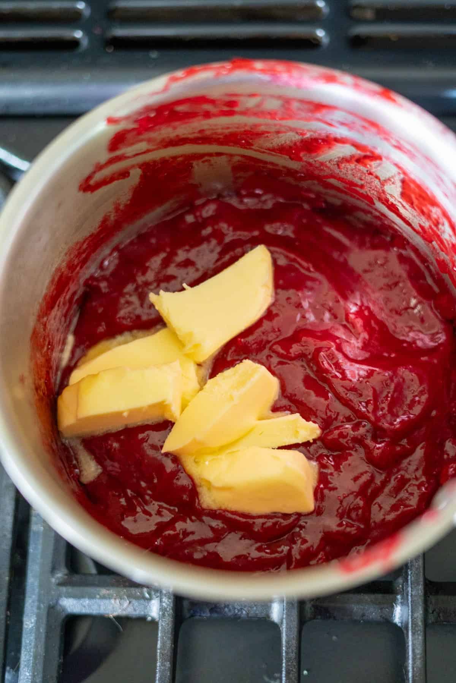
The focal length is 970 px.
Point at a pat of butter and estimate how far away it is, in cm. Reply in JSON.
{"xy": [143, 358], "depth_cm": 33.9}
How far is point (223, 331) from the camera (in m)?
0.337
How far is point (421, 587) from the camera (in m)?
0.320
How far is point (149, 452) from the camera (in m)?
0.335
